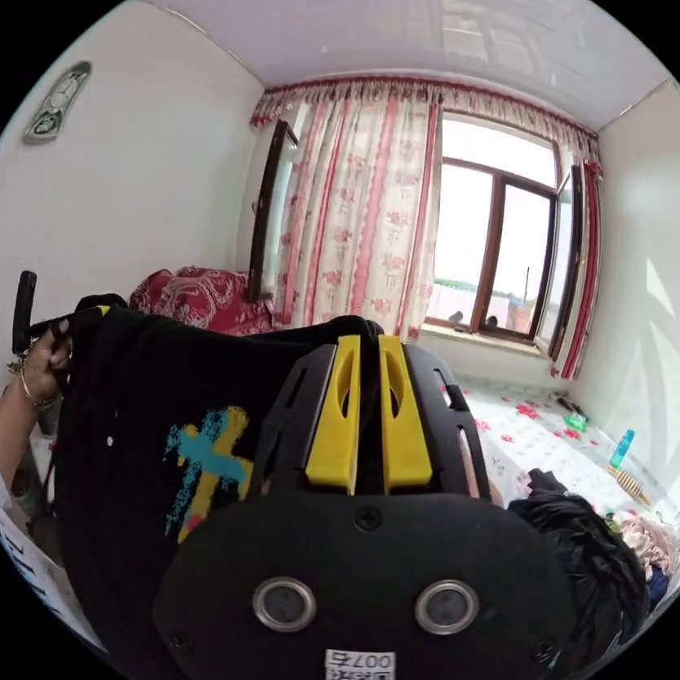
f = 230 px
- Is pixel (173, 300) nearer to the camera than pixel (411, 285), or the other way round?
- Pixel (173, 300) is in front.
- What's the depth of pixel (190, 188) in this frame?
- I'd estimate 1.70 m.
- Please compare pixel (548, 438) and pixel (216, 255) and say which is nearer to the camera.
- Looks like pixel (548, 438).
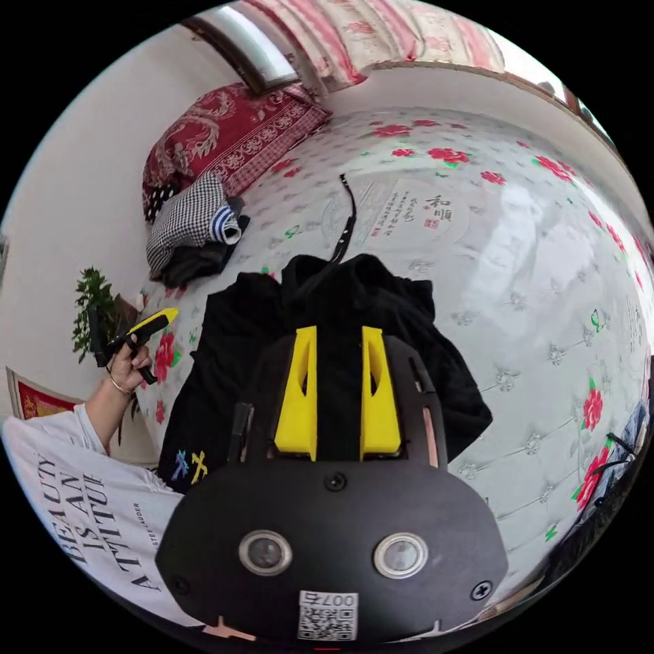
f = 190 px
- Is pixel (371, 310) nearer to the camera than pixel (180, 413), or the other way round?
- Pixel (371, 310) is in front.
- What's the depth of pixel (480, 255) in this frame?
- I'd estimate 0.33 m.
- Please compare pixel (349, 345) and pixel (178, 225) and say which is nearer to the camera.
- Looks like pixel (349, 345).
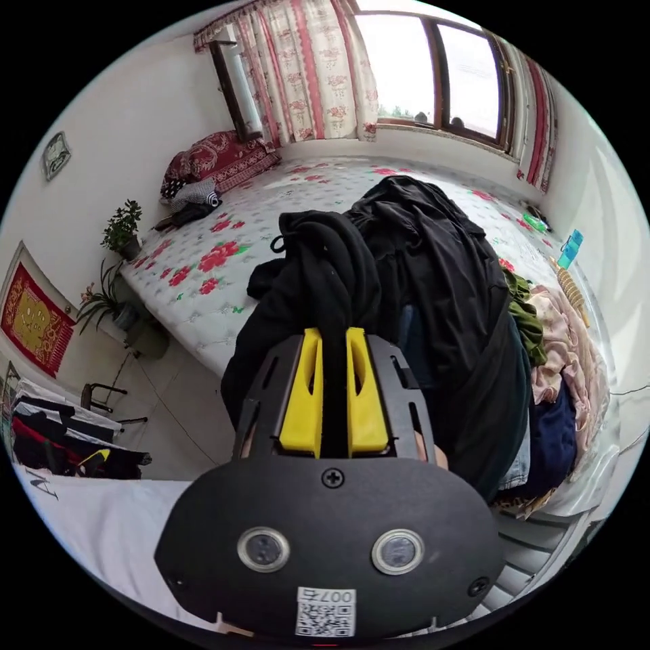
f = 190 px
- What's the depth of pixel (390, 471) in this frame?
- I'd estimate 0.04 m.
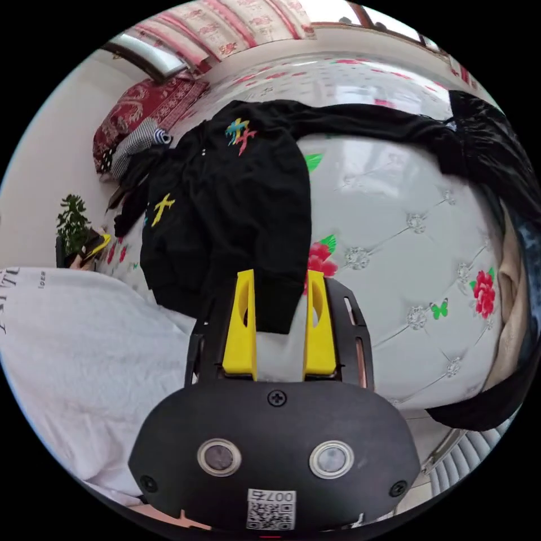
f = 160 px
- What's the depth of pixel (241, 149) in this frame?
- I'd estimate 0.42 m.
